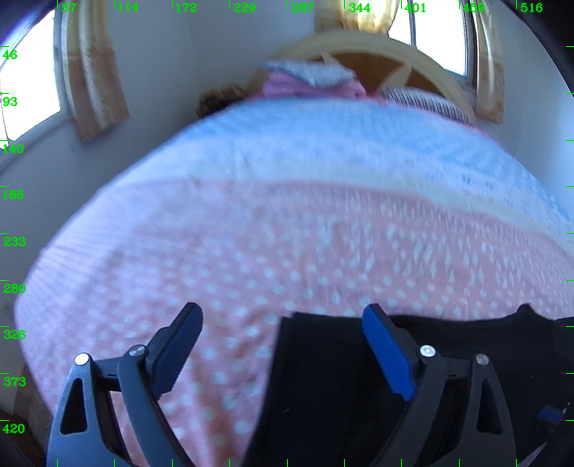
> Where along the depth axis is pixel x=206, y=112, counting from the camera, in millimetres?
Approx. 1315 millimetres
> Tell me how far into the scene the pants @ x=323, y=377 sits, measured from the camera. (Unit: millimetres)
Approx. 116 millimetres
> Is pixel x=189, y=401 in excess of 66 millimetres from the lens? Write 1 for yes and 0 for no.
1
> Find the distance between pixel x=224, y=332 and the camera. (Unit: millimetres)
Approx. 160 millimetres
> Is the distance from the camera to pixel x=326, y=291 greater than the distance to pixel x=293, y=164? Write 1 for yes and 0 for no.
0
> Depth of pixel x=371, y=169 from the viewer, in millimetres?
Approx. 329 millimetres
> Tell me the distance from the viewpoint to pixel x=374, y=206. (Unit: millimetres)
Approx. 267 millimetres
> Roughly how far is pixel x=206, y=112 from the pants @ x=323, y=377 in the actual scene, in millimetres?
Approx. 1681 millimetres
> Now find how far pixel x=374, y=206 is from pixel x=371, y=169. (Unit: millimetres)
Approx. 102 millimetres
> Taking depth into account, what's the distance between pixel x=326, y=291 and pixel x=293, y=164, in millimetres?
Approx. 250 millimetres
